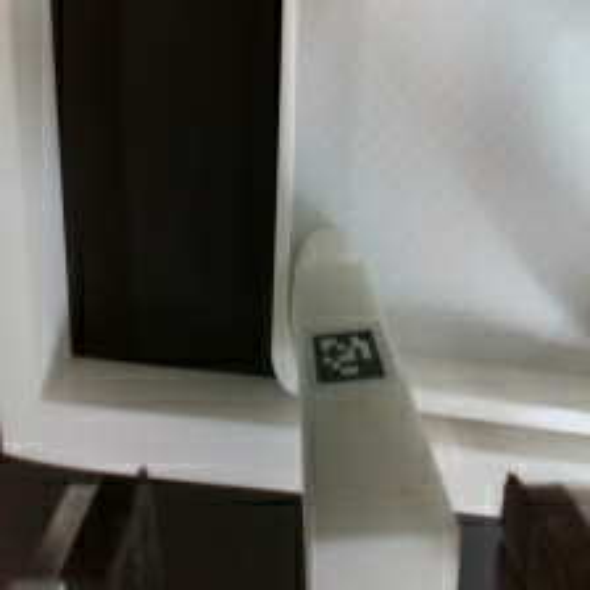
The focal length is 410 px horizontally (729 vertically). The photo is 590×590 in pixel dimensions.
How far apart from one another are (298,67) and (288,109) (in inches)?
0.50

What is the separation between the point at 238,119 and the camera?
0.672 ft

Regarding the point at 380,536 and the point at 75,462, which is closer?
the point at 380,536

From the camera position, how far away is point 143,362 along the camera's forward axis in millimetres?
228

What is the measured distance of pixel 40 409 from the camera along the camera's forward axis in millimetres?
202

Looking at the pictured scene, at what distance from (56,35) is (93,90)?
21 mm

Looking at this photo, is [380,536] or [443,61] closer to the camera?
[380,536]

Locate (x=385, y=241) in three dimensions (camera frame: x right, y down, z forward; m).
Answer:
(0.045, -0.014, 0.214)

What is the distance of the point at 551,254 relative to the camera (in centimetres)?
21.4

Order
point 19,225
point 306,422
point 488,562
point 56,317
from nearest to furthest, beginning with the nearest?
point 306,422 → point 19,225 → point 56,317 → point 488,562

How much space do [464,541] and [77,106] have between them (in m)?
0.247

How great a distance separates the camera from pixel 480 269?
0.216 metres

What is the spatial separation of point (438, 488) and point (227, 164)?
0.488ft

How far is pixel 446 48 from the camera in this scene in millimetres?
197

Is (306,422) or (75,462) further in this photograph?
(75,462)

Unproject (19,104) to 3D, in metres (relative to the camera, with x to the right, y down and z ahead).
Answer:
(-0.124, -0.047, 0.185)

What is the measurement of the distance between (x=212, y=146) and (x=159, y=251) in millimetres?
42

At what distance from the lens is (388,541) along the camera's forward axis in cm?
8.2

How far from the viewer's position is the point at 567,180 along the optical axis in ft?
0.679

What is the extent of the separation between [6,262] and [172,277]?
73 mm

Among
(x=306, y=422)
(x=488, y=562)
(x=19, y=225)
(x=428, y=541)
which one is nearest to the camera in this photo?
(x=428, y=541)

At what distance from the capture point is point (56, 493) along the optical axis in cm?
24.0

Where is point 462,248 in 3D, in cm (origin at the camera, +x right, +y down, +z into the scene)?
(8.4, -1.2, 21.4)
